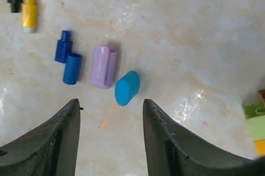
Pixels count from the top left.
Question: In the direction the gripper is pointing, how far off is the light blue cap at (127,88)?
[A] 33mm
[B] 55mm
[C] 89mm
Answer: B

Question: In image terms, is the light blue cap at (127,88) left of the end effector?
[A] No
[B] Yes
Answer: A

